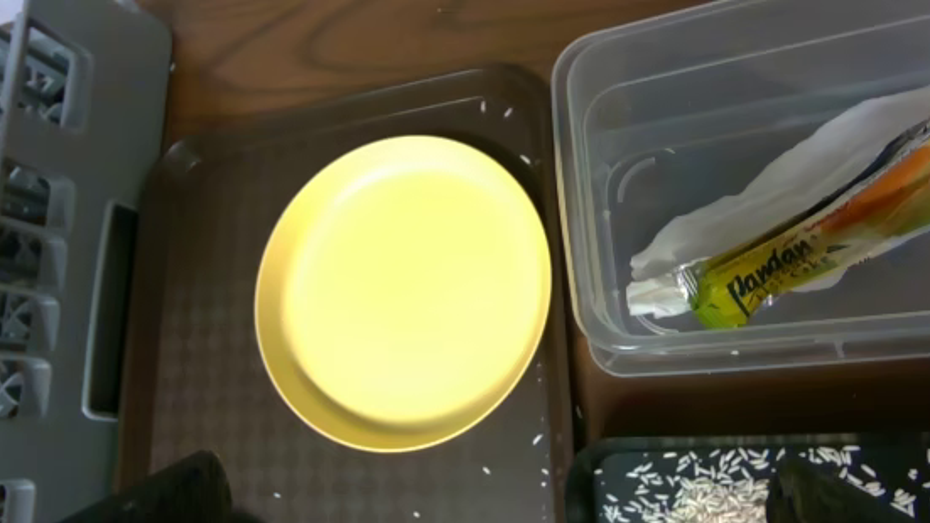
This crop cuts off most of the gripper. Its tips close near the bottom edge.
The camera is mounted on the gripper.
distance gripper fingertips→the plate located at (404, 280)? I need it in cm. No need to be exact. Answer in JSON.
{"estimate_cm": 25}
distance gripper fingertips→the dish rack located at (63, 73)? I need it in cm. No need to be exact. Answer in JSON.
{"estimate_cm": 44}
